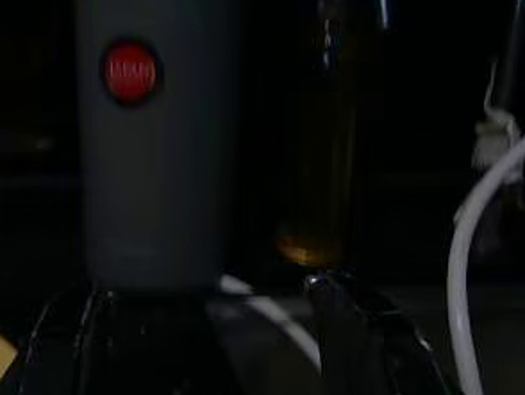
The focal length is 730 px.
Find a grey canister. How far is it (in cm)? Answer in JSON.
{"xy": [158, 0], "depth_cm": 46.6}
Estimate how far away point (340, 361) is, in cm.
9.6
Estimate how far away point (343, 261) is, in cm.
61.4
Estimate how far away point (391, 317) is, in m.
0.095
